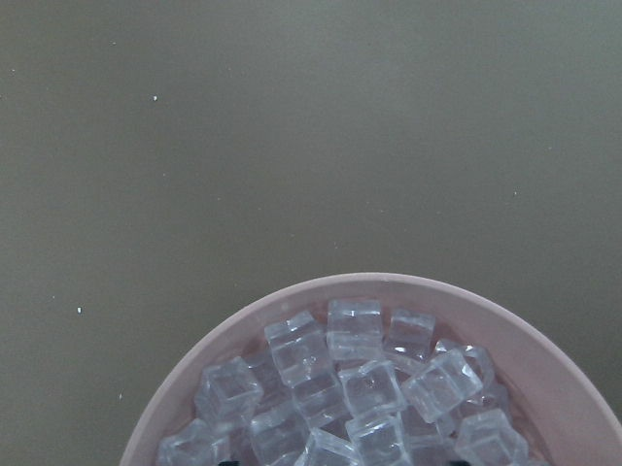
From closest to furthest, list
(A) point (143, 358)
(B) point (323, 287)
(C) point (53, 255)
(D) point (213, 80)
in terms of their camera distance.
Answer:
(B) point (323, 287)
(A) point (143, 358)
(C) point (53, 255)
(D) point (213, 80)

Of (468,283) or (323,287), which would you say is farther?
(468,283)

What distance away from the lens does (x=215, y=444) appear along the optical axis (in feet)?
0.62

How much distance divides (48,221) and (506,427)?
296 millimetres

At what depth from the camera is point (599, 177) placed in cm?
29.4

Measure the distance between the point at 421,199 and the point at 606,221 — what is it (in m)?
0.12

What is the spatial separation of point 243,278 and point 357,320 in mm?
106

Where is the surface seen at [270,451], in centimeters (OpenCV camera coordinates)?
(-1.8, 9.6, 20.0)

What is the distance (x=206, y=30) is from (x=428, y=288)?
0.27 meters

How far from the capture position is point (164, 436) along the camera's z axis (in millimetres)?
185

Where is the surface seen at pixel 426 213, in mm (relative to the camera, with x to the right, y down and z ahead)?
(74, -15, 293)

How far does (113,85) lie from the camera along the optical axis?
32.8cm

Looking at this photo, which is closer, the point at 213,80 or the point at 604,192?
the point at 604,192

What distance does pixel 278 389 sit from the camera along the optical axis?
8.03 inches

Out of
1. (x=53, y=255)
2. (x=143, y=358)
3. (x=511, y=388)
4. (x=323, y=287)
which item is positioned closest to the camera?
(x=323, y=287)

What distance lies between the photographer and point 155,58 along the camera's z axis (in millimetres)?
334

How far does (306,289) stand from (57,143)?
0.783 ft

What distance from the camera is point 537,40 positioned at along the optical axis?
32.5cm

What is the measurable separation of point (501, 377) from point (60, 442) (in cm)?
24.7

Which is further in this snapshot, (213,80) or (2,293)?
(213,80)

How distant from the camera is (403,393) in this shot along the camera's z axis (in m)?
0.20

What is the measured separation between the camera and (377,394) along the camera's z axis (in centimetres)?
20.1

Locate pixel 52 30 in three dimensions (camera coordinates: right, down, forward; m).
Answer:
(-0.198, -0.157, 0.345)
